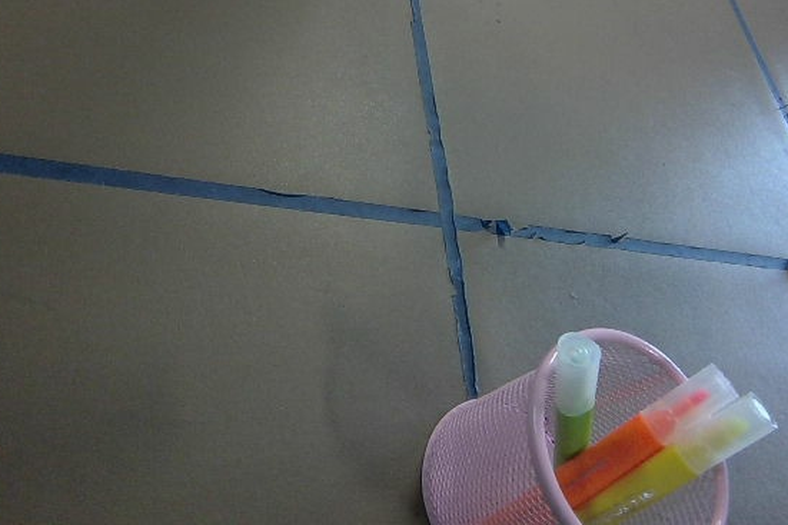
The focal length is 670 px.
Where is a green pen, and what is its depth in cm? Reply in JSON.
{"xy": [577, 352], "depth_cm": 23.5}
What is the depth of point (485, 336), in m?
0.36
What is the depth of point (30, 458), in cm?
24.8
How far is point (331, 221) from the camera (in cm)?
35.9
